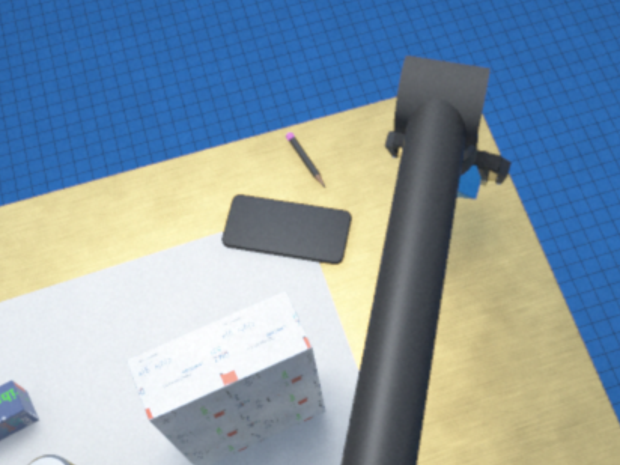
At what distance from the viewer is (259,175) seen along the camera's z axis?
1091 millimetres

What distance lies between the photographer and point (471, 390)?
948mm

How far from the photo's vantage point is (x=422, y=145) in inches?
24.57

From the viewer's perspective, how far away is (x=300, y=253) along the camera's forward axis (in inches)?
40.51

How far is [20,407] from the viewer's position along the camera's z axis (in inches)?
36.48

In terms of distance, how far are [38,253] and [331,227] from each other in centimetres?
36.3

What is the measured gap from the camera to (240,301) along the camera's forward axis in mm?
1015

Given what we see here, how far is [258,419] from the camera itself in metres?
0.86

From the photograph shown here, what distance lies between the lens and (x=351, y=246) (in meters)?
1.04

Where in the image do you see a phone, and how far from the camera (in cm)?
(286, 229), 104.5 cm

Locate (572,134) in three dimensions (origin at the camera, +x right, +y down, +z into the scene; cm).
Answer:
(67.4, -25.0, 217.8)

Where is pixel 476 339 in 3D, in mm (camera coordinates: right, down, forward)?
(193, 124, 974)
